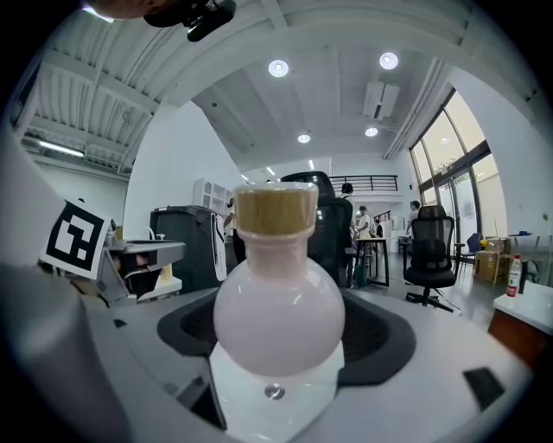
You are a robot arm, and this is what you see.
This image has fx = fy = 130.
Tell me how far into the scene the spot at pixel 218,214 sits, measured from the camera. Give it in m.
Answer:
Approximately 1.42 m.
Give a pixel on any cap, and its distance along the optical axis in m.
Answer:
277,211, 0.05 m
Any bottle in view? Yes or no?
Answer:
Yes.
